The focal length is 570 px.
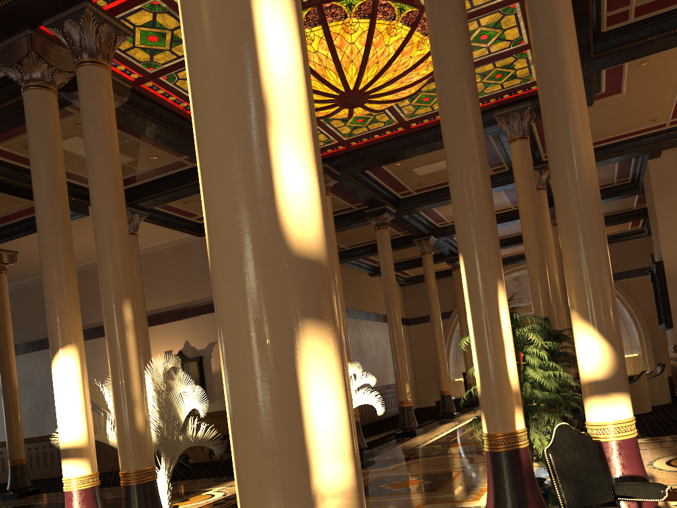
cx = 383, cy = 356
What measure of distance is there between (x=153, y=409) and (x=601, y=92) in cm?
945

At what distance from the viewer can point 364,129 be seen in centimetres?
1074

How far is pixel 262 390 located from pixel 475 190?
3.72m

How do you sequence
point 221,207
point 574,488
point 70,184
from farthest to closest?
point 70,184, point 574,488, point 221,207

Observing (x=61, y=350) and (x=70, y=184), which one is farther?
(x=70, y=184)

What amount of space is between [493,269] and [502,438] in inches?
54.4

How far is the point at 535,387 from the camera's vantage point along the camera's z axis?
5.76 metres

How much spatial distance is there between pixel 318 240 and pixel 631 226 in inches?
951

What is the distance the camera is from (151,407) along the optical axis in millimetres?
6877

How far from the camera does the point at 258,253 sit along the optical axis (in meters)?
1.48

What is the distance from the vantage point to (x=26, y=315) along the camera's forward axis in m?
18.3

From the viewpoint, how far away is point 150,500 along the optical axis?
6.07m

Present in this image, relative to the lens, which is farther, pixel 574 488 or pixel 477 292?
pixel 477 292

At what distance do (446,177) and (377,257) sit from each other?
809 centimetres

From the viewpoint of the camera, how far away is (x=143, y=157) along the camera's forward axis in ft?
34.8

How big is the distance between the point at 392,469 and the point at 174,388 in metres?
4.21

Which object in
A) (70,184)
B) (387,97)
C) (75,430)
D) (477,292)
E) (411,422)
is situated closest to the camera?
(477,292)

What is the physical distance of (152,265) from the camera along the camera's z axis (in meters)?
16.5

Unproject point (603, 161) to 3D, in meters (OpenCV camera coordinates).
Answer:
(5.15, -4.62, 13.65)

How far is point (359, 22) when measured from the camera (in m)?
7.13

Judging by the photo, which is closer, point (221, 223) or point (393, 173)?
point (221, 223)

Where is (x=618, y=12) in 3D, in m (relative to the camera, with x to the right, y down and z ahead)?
(3.26, -4.87, 8.14)

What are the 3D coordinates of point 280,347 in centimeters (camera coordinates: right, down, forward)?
(-26, -2, 147)
